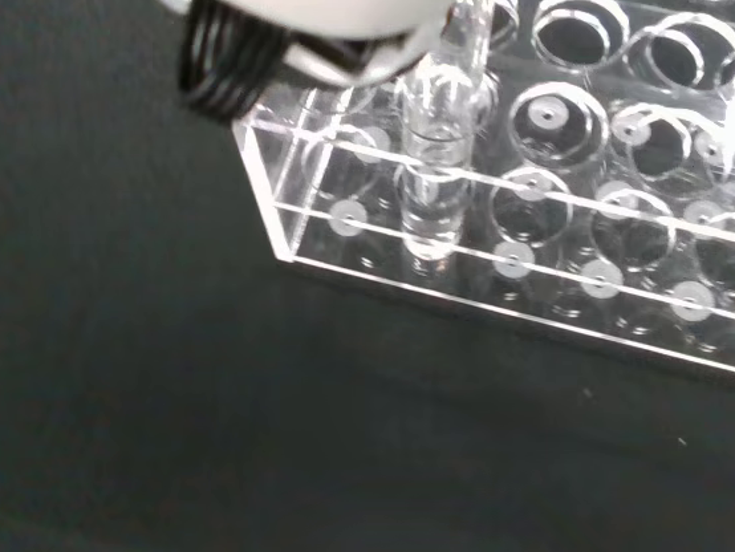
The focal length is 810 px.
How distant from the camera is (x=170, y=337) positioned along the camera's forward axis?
22.4 centimetres

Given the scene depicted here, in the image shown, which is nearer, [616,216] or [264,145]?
[264,145]

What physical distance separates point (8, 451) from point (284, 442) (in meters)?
0.07

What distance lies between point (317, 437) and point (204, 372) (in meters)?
0.04

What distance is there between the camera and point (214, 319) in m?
0.23

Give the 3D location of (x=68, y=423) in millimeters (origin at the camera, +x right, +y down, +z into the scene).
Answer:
(-79, 39, 216)

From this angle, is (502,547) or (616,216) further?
(616,216)

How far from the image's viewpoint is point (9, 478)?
21.1cm

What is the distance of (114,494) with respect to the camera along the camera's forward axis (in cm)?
20.9

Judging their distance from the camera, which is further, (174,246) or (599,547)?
(174,246)

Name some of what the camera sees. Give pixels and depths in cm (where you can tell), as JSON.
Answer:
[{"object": "clear rack", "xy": [564, 266]}, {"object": "test tube", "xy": [438, 159], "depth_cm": 18.2}]

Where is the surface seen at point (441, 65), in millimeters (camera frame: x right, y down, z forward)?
(15, -42, 161)

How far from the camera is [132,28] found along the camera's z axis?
264 mm

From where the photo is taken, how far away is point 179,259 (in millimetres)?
233

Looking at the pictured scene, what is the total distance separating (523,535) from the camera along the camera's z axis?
202 millimetres

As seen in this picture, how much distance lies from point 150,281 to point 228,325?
0.03 meters

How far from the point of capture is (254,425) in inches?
8.44

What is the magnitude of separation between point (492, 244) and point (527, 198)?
0.056ft
